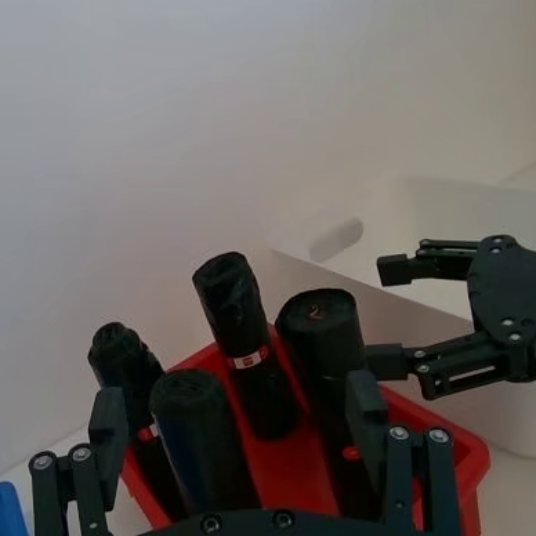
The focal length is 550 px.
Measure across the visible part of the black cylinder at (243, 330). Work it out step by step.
True size ≈ 15.8 cm
Endpoints: (215, 257), (283, 435)
Size in pixels = √((283 − 215)² + (435 − 257)²) = 191 px
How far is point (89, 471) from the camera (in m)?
0.152
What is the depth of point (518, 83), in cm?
76.7
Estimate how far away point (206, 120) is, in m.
0.546
